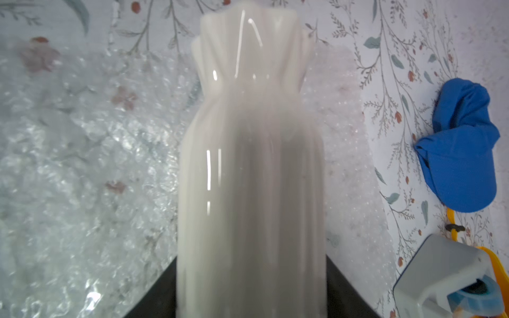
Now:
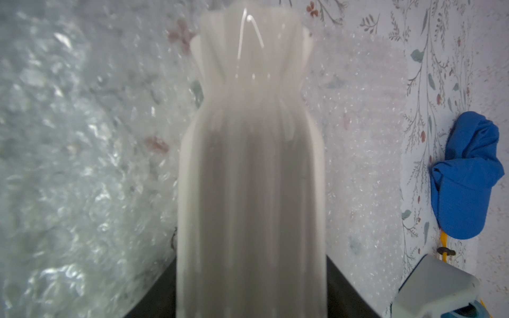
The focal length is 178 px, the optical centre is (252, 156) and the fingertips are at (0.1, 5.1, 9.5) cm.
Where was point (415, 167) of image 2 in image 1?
[394, 149]
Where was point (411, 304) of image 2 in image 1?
[413, 287]
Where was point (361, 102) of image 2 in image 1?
[308, 104]
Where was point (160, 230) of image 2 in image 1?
[128, 249]
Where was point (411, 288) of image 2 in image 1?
[414, 272]
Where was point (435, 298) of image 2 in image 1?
[439, 278]
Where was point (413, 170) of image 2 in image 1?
[392, 153]
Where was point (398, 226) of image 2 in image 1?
[380, 211]
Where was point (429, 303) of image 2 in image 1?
[433, 285]
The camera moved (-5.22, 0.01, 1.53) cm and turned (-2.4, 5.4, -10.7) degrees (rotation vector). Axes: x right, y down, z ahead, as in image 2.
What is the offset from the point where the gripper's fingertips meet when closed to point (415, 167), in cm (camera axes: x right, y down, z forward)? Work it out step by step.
In image 1: (394, 149)
Lens distortion: small
With the camera's turn undone = (394, 149) rotated by (2.4, -5.4, 10.7) degrees = (368, 166)
Disparity in x = 368 - 415 = -47 px
Pixels from centre = 368 - 252 = 116 px
Depth = (focal length · move right - pixels from centre · move ahead) / disparity = (178 · (-5.22) - 116 · 1.53) / (-47) = (-929.16 - 177.48) / (-47) = -1106.64 / (-47) = 23.5 cm
Right of the camera = (x - centre x) · depth / focal length = (415 - 252) · 23.5 / 178 = 21.5 cm
Down from the camera = (y - centre y) · depth / focal length = (167 - 156) · 23.5 / 178 = 1.5 cm
From the fingertips = (right, down, depth) - fingertips = (21.5, 1.5, 23.5) - (0.1, 5.1, 9.5) = (21.4, -3.6, 14.0) cm
Is that point where the fingertips would close? no
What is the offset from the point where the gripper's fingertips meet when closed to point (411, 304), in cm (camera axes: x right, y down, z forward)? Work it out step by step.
In image 1: (413, 287)
Lens distortion: small
With the camera's turn undone = (413, 287) rotated by (2.4, -5.4, 10.7) degrees = (358, 291)
Disparity in x = 358 - 411 = -53 px
Pixels from centre = 358 - 252 = 106 px
Depth = (focal length · move right - pixels from centre · move ahead) / disparity = (178 · (-5.22) - 106 · 1.53) / (-53) = (-929.16 - 162.18) / (-53) = -1091.34 / (-53) = 20.6 cm
Right of the camera ≈ 18.5 cm
Down from the camera ≈ 16.0 cm
From the fingertips = (right, down, depth) - fingertips = (18.5, 16.0, 20.6) - (0.1, 5.1, 9.5) = (18.4, 10.9, 11.1) cm
Is that point where the fingertips would close? no
